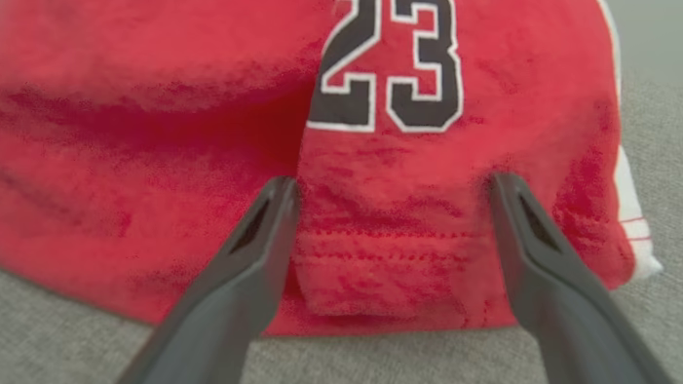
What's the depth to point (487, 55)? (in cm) Approximately 10.2 cm
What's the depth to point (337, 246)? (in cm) Approximately 10.7 cm
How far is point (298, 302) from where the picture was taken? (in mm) Approximately 126 mm
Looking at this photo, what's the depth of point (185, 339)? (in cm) Approximately 7.3 cm
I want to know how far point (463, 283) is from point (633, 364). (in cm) Approximately 5.2 cm
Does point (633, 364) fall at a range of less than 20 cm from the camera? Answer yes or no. Yes
